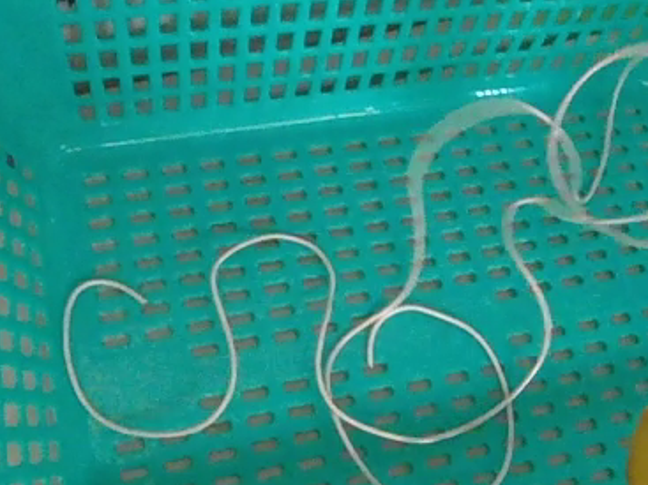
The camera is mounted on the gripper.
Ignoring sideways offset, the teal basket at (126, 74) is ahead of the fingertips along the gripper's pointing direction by 17.0 cm.
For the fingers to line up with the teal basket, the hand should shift 5.6 cm to the left.
